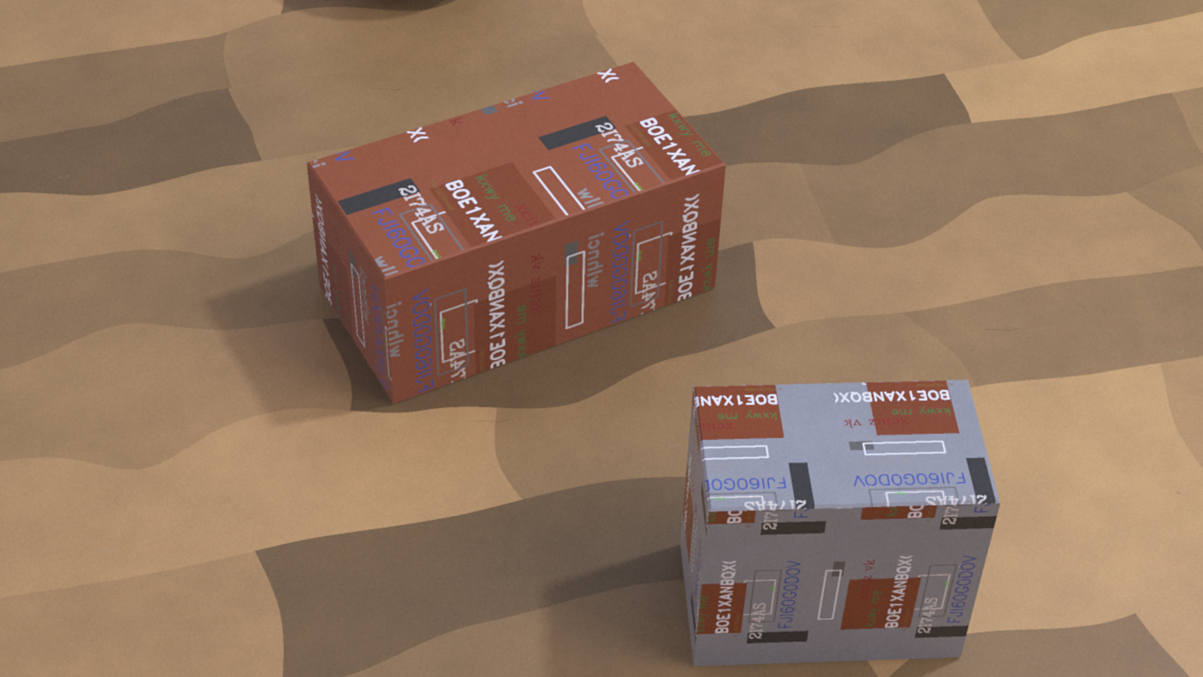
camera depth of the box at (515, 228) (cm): 70.2
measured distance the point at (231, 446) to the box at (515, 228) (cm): 12.9
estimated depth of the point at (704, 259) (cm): 76.1
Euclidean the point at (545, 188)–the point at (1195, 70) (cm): 33.8
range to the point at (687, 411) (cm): 72.9
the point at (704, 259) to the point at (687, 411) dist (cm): 6.6
